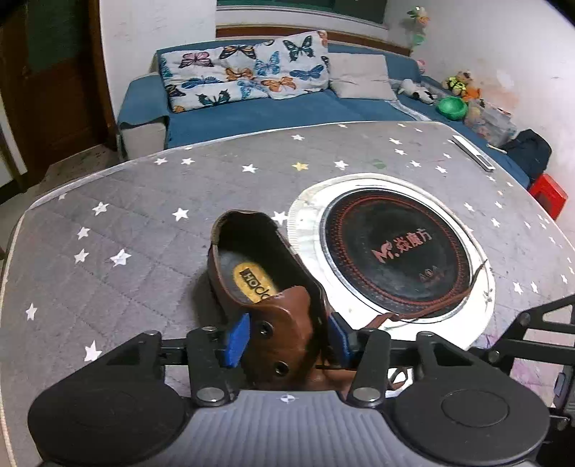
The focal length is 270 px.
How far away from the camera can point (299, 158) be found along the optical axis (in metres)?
0.450

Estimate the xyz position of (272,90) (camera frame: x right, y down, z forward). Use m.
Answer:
(-0.106, -1.050, 1.494)

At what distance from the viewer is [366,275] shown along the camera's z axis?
1.023 feet

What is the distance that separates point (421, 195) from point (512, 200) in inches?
12.81

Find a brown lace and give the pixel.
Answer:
[446,302]

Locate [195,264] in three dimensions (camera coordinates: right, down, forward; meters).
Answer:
(-0.106, 0.014, 0.294)

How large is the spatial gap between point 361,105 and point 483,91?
1.300m

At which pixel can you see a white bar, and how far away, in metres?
(472, 153), 0.585 metres

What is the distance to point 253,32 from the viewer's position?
1.616 m

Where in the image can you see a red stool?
[548, 194]

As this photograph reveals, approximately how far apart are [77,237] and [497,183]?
2.953ft

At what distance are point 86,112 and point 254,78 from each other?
4.470 feet

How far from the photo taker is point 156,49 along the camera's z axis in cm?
122.9

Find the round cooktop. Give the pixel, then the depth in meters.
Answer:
(395, 251), 0.341 meters

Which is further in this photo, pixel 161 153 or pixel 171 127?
pixel 171 127

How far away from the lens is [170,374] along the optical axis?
0.701ft

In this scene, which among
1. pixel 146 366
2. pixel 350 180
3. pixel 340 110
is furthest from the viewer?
pixel 340 110

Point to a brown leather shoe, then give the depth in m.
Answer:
(259, 283), 0.254 m

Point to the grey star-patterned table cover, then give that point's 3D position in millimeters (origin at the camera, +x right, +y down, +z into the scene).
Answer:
(125, 230), at (-222, -31, 316)

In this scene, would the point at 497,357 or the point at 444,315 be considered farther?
the point at 444,315

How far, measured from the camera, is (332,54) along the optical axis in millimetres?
1588

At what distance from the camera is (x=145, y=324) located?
0.241 metres

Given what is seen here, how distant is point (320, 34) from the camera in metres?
1.430
